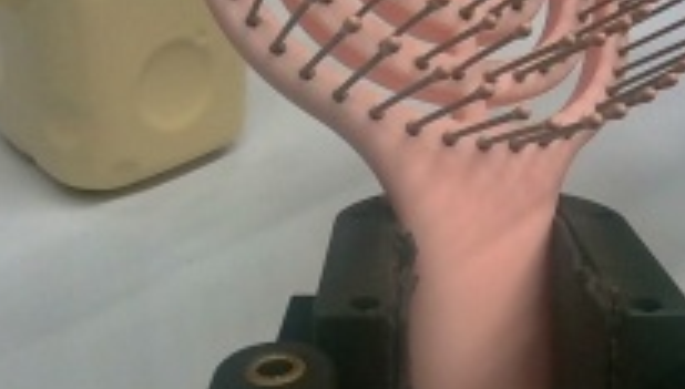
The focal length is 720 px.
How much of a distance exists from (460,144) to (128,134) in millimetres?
187

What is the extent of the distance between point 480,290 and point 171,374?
0.463 feet

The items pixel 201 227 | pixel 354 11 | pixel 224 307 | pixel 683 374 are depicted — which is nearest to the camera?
pixel 683 374

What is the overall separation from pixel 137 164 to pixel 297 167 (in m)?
0.06

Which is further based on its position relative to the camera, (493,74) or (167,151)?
(167,151)

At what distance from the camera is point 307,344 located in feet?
0.25

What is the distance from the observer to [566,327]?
0.287ft

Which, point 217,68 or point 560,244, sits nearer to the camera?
point 560,244

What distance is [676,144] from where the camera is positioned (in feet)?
1.13

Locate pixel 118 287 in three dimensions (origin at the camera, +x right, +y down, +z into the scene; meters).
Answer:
(-0.071, 0.030, 0.236)

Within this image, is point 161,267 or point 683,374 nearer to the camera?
point 683,374

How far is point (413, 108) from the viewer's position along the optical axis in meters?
0.09

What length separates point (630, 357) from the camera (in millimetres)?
73

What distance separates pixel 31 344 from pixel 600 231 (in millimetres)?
179

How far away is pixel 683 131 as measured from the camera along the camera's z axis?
35.5 cm

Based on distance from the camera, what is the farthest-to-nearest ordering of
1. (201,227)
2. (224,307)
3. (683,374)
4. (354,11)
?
(201,227) → (224,307) → (354,11) → (683,374)

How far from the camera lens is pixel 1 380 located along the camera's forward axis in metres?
0.20

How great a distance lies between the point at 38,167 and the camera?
28.5 cm

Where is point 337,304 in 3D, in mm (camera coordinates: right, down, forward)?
(0, 12, 78)

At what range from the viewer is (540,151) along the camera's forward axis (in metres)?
0.09

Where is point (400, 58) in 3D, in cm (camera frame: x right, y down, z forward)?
(0.8, -1.7, 9.1)

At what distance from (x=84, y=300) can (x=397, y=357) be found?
0.17m
